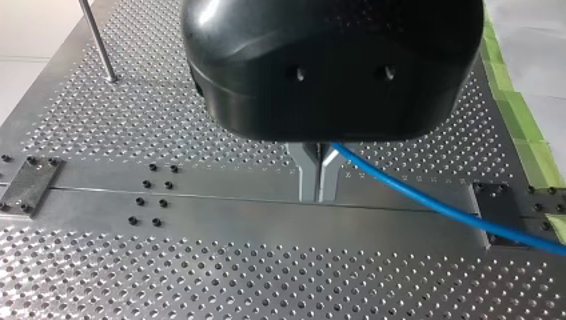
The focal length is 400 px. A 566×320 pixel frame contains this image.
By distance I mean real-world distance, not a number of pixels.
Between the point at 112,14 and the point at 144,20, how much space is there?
0.245 ft

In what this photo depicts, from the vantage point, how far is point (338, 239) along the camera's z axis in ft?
1.666

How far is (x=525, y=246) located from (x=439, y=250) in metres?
0.105

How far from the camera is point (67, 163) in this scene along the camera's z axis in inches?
22.82

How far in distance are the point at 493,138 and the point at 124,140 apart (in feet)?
1.847

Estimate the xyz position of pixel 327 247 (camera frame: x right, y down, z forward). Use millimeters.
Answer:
(49, 92, 500)

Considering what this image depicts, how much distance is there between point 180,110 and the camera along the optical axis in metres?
0.658

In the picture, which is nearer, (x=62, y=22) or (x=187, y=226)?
(x=187, y=226)

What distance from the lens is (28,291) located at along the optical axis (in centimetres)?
45.6

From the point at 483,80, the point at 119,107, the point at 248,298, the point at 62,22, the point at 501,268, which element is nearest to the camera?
the point at 248,298

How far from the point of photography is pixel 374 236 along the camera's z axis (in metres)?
0.512

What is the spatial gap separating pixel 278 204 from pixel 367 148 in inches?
6.70

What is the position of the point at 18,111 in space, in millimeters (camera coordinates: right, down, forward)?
(-429, -98, 647)

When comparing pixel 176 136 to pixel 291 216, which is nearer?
pixel 291 216

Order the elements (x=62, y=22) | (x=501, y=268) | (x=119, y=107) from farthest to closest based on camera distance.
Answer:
1. (x=62, y=22)
2. (x=119, y=107)
3. (x=501, y=268)

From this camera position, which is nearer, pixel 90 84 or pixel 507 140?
pixel 507 140

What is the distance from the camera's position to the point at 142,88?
690mm

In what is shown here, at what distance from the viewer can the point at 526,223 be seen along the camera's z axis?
52.9 cm

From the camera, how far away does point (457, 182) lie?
572 millimetres

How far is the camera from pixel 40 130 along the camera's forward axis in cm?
62.1

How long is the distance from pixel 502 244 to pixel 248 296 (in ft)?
1.040

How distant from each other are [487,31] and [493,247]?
525mm

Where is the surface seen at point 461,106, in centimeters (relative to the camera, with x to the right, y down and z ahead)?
(28.9, -11.1, 67.8)
